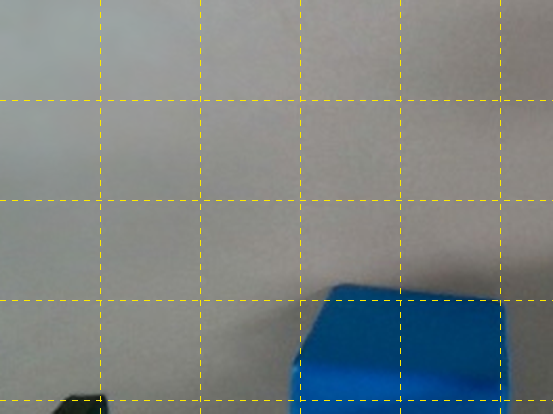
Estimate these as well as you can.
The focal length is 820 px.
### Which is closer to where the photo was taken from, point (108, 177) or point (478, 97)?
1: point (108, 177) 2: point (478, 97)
2

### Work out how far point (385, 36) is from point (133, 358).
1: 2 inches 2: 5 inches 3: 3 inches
2

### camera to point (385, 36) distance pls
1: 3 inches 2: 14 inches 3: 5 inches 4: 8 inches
4

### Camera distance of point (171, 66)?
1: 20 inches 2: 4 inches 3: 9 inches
3

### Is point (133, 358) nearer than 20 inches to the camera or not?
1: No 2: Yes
2

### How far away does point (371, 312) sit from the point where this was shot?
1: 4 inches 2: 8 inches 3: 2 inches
2

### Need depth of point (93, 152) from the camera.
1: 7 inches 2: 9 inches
2

